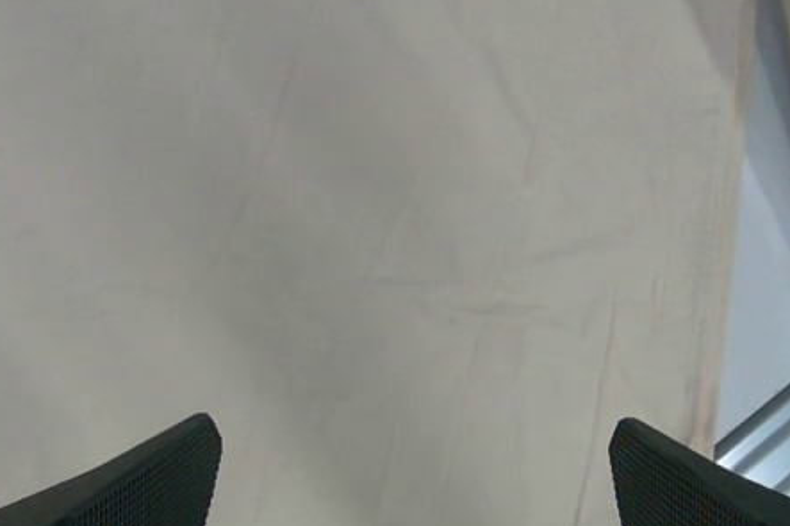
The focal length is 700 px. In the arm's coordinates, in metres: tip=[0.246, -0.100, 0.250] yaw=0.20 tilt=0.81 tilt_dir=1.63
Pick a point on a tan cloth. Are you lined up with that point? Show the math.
Tan cloth: pixel (368, 186)
Where the gripper would land, going straight down: (353, 350)
Error right in the image ≈ 0.008 m
Error up in the image ≈ 0.089 m
Image right, in the arm's axes = (cos(yaw), sin(yaw)) = (cos(0.20), sin(0.20)) = (0.980, 0.199)
Image up, in the arm's axes = (-sin(yaw), cos(yaw)) = (-0.199, 0.980)
Move = error right · image right + error up · image up = 0.008 · (0.980, 0.199) + 0.089 · (-0.199, 0.980) = (-0.010, 0.089) m
Target = tip + move = (0.246, -0.100) + (-0.010, 0.089) = (0.236, -0.011) m
Distance to move = √((-0.010)² + 0.089²) = 0.090 m
Lined up (within 0.02 m)? 0.090 ≥ 0.02, so no
